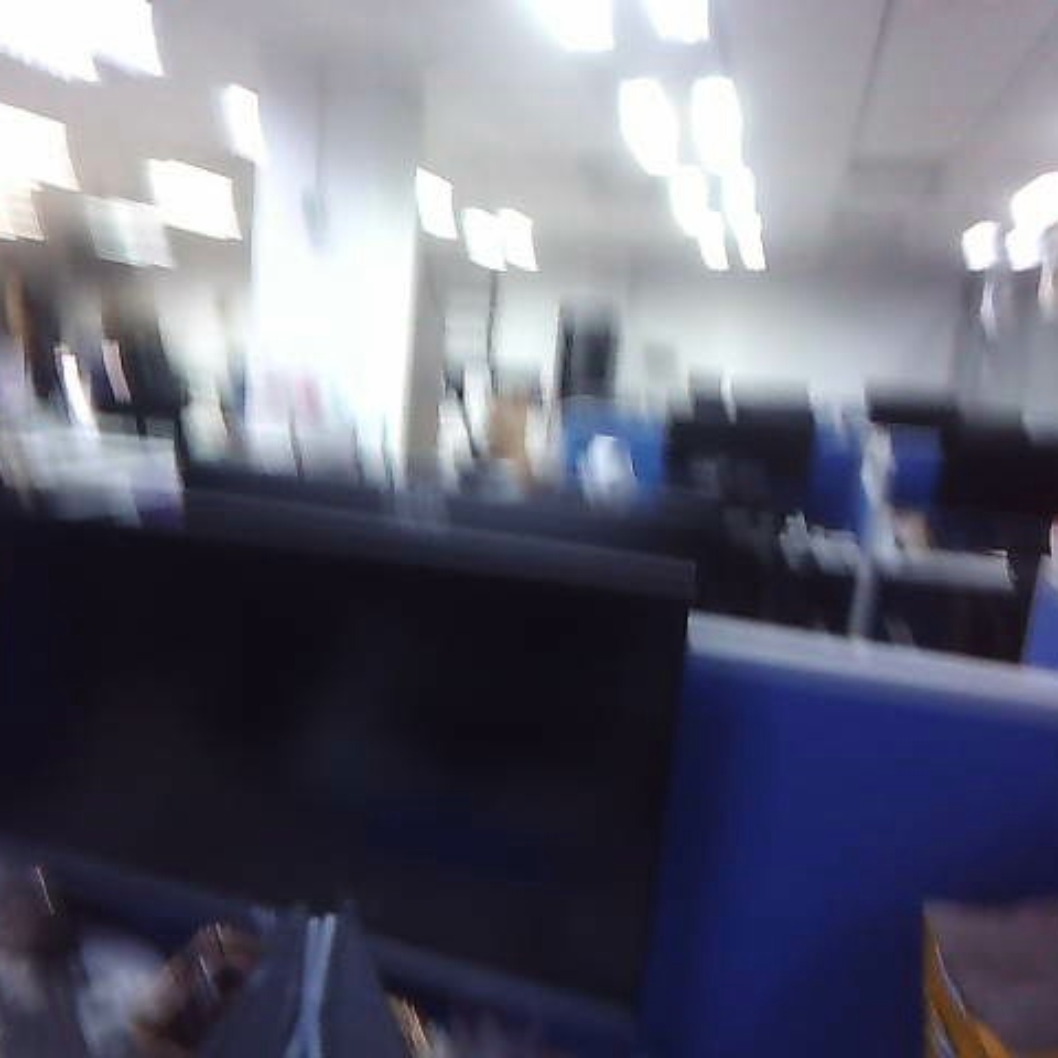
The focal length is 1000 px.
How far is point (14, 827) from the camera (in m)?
0.922
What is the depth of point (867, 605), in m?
2.556
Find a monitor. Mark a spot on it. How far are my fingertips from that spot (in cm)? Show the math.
Where the fingertips would meet: pixel (320, 916), depth ≈ 9.6 cm
Monitor: pixel (338, 739), depth ≈ 79.8 cm
Ahead = object depth - fingertip depth = 79.8 - 9.6 = 70.2 cm
Right of the fingertips ≈ -5.1 cm
Down from the fingertips ≈ 13.3 cm
Straight-line distance = sqrt(ahead^2 + right^2 + down^2) = sqrt(70.2^2 + (-5.1)^2 + 13.3^2) = 71.6 cm
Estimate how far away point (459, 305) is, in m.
5.698
